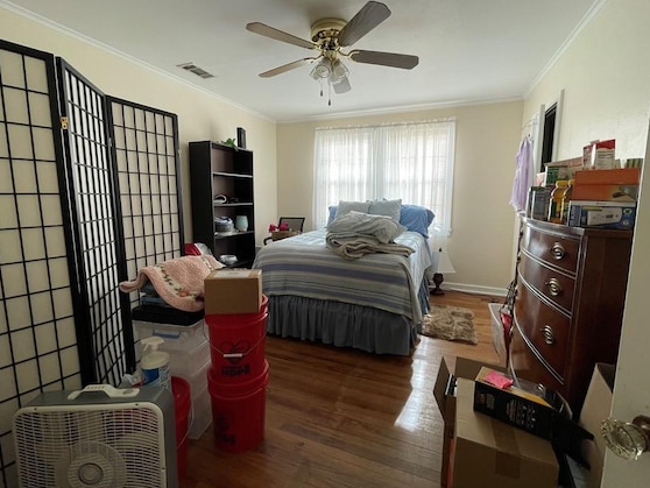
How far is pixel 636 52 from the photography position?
1384 millimetres

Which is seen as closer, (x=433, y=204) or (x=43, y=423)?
(x=43, y=423)

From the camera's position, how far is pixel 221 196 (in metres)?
3.48

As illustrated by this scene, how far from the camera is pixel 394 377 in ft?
6.98

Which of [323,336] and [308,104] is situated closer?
[323,336]

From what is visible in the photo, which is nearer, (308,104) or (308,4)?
(308,4)

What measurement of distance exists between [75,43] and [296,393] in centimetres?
286

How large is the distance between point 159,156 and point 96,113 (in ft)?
2.19

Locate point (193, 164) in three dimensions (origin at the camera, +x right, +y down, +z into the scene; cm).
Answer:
(-138, -84, 308)

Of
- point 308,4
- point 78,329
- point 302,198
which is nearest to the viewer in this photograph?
point 78,329

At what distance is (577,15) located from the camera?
1860mm

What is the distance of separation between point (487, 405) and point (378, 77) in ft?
9.33

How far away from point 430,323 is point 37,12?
3.80 metres

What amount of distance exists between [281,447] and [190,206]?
8.14 ft

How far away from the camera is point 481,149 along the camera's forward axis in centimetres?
371

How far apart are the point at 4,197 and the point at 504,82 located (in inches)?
154

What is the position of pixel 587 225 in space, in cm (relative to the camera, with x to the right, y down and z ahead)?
(94, -7, 109)

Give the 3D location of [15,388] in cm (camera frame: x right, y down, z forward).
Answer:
(-122, 57, 117)

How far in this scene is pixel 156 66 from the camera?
260 cm

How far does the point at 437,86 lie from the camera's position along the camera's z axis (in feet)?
10.4

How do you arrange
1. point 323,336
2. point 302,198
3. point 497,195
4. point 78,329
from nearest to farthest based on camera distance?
point 78,329
point 323,336
point 497,195
point 302,198

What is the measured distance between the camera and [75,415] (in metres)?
1.03

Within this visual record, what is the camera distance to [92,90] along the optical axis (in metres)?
1.51
